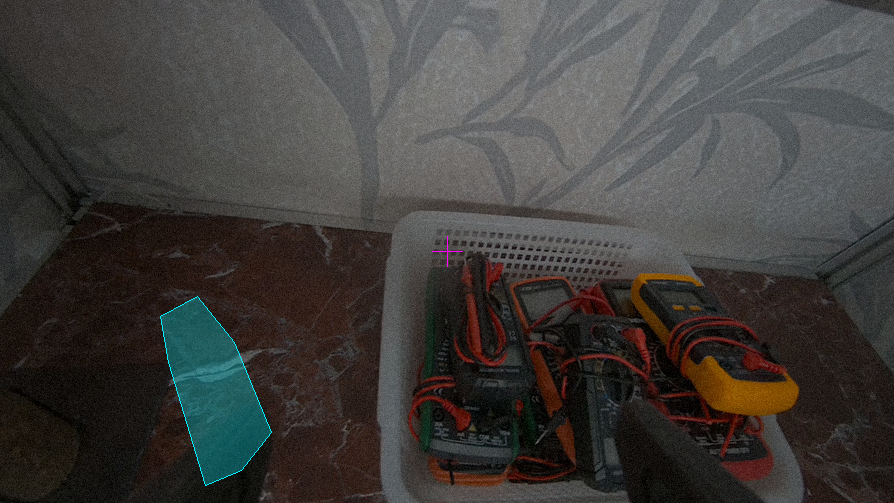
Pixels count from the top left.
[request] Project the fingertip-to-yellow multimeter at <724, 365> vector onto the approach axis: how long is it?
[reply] 5.7 in
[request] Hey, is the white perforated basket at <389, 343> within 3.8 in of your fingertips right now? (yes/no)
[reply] No
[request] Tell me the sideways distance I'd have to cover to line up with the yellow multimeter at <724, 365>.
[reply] Right: 8.8 in
